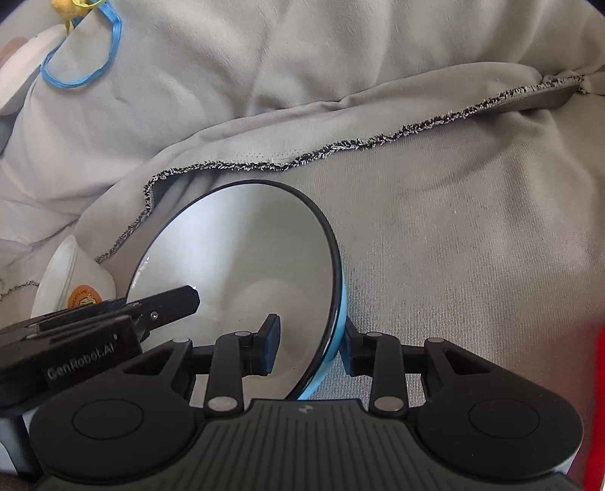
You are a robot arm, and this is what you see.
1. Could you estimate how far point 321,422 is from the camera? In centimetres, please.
5.1 centimetres.
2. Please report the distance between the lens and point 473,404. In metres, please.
0.050 metres.
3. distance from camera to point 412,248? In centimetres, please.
17.5 centimetres.
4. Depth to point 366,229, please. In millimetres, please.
194 millimetres.
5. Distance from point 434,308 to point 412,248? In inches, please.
1.7 inches.
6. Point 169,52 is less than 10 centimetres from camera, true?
No.
